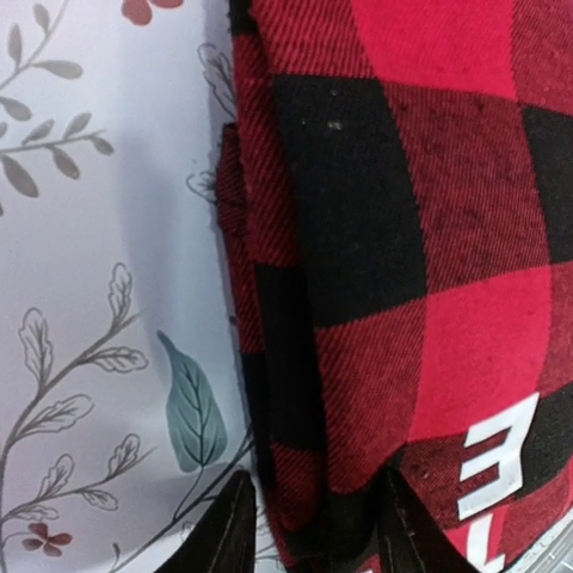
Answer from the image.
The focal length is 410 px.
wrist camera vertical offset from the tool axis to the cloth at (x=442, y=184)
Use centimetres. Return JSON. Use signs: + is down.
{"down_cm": -7.3}

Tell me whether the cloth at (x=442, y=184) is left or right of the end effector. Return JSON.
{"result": "right"}

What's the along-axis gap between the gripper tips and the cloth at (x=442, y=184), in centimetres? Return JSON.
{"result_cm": 0.7}

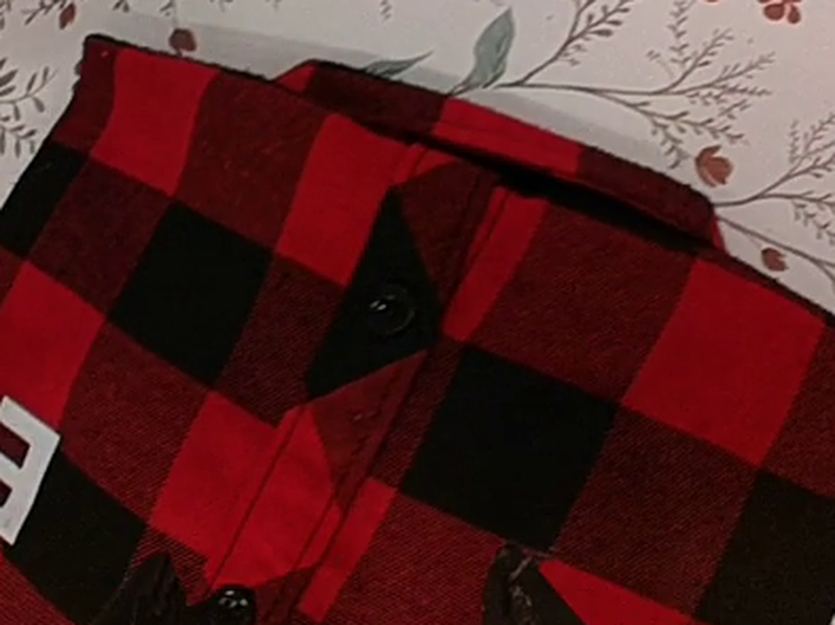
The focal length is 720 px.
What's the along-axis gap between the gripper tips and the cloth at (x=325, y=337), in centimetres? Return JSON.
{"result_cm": 8.0}

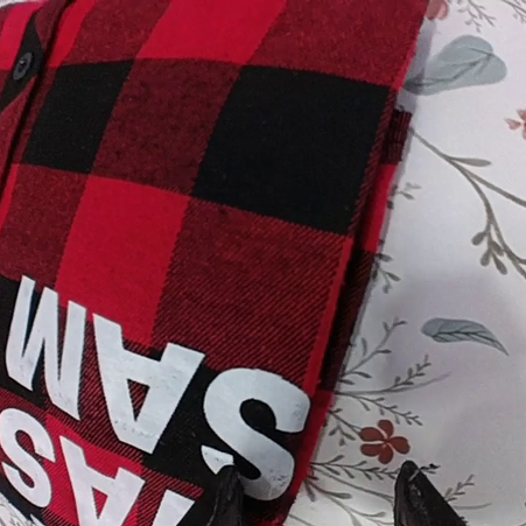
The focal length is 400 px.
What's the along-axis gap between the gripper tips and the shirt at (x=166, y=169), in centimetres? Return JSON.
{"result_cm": 5.6}

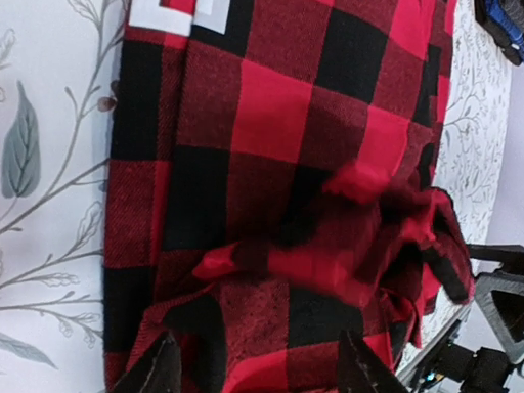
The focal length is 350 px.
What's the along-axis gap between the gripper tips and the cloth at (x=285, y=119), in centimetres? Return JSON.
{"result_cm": 7.5}

